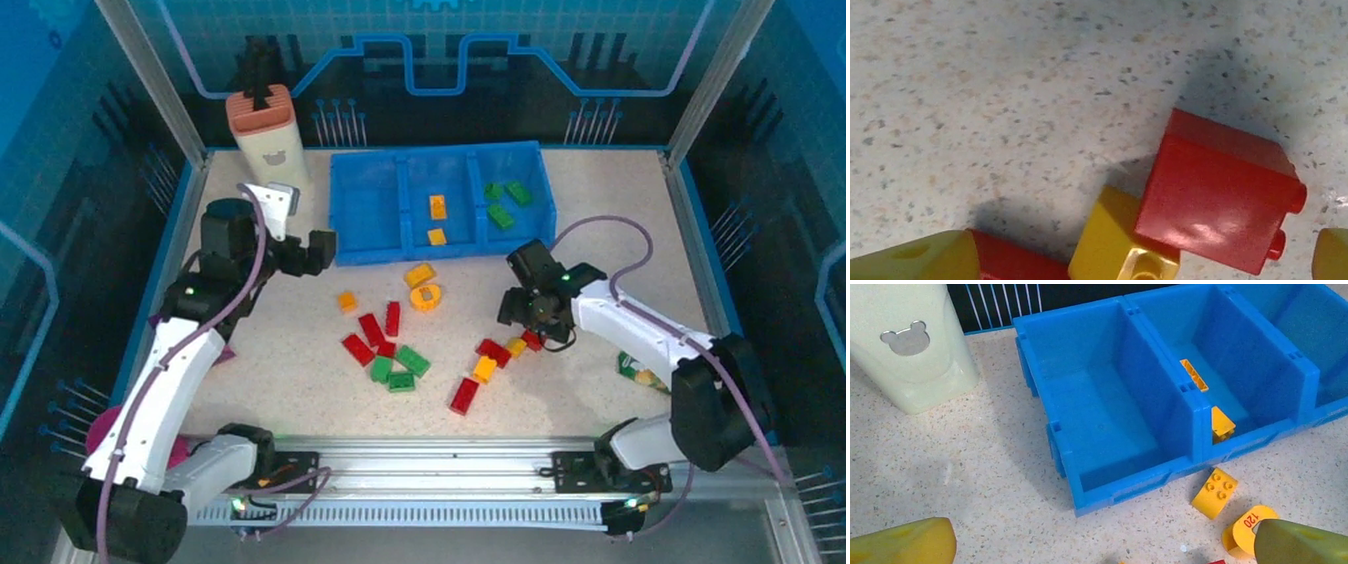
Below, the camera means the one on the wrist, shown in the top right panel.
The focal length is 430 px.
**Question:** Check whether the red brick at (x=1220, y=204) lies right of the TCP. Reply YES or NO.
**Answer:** YES

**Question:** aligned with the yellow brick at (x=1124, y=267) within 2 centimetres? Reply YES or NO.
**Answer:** NO

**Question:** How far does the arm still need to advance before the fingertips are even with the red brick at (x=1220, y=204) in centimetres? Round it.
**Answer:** 3

